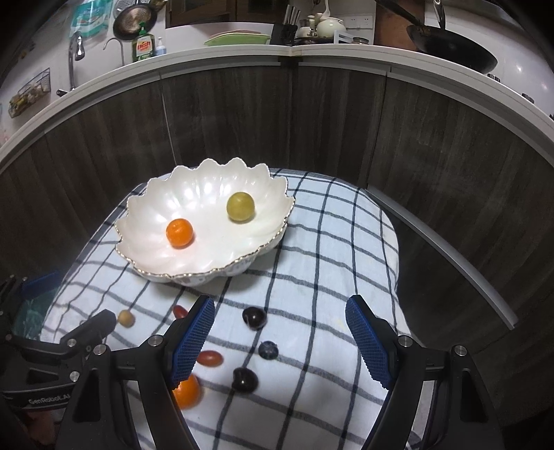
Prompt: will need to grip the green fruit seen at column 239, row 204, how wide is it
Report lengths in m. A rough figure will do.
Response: about 0.05 meters

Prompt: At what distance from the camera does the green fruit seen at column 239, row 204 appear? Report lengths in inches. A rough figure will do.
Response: about 13 inches

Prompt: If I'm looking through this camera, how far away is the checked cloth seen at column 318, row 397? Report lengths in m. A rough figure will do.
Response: about 0.17 meters

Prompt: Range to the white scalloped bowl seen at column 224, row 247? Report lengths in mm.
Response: about 311 millimeters

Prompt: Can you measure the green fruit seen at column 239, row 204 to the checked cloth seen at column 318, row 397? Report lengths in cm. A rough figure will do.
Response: about 29 centimeters

